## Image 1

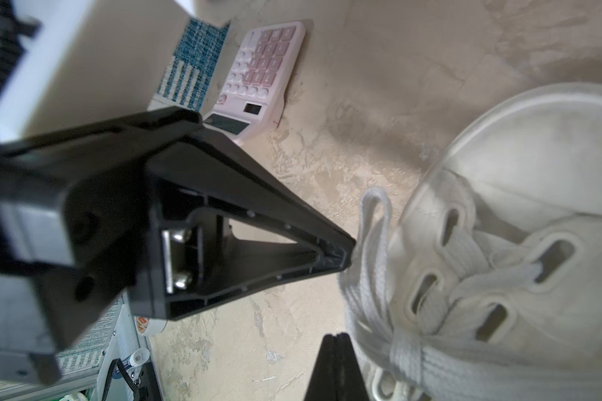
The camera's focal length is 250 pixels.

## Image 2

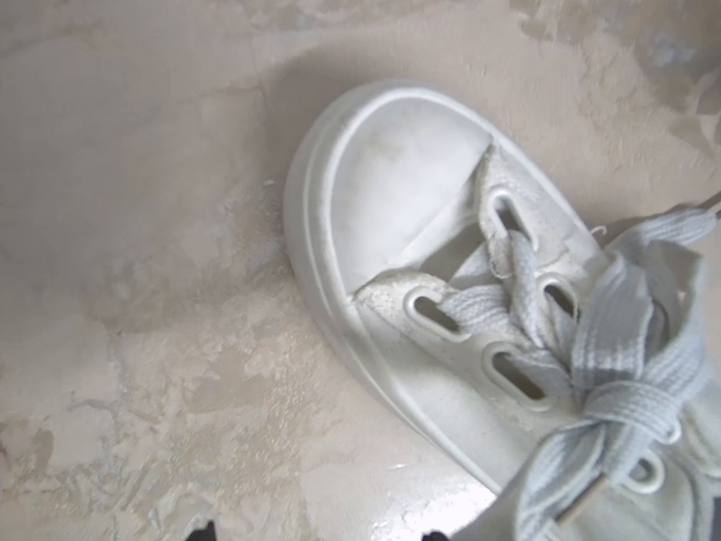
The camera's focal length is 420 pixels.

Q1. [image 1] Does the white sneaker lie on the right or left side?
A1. right

